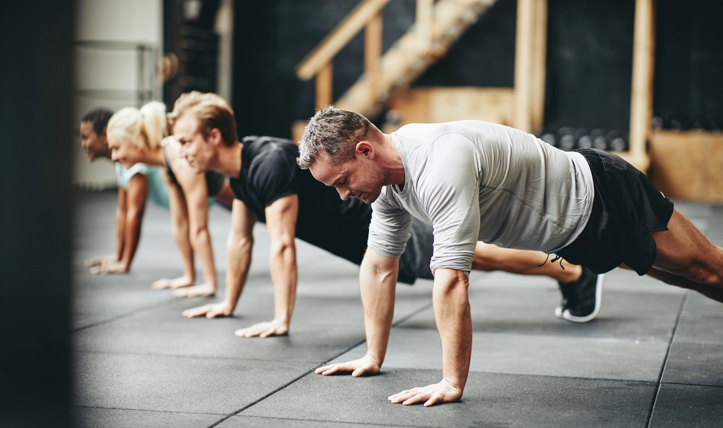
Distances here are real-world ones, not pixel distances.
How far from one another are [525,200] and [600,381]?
0.81 meters

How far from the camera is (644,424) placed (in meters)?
2.55

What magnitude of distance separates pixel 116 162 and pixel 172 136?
4.09 feet

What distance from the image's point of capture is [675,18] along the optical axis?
11984 mm

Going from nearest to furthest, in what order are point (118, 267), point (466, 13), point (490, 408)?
1. point (490, 408)
2. point (118, 267)
3. point (466, 13)

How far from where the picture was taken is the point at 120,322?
4.22 metres

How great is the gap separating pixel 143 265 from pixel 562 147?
24.2 feet

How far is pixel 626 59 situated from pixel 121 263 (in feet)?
29.4

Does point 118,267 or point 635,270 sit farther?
point 118,267

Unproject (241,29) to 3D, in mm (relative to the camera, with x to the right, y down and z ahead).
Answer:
(-2001, -3079, 14188)

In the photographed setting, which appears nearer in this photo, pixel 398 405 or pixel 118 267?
pixel 398 405

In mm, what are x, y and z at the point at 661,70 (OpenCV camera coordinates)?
(4292, -2053, 12203)

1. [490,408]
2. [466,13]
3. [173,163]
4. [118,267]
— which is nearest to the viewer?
[490,408]

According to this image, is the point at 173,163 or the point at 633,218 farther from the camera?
the point at 173,163

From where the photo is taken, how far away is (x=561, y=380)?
3115mm

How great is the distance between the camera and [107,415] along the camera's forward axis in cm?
261

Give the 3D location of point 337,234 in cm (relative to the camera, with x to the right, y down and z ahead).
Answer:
(-11, 10, 400)

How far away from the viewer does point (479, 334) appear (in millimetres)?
4004

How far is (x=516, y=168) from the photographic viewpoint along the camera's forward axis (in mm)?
2725

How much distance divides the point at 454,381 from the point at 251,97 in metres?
12.1

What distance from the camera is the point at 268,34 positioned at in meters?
14.2

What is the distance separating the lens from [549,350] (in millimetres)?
3662

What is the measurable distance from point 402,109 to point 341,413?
1056 centimetres
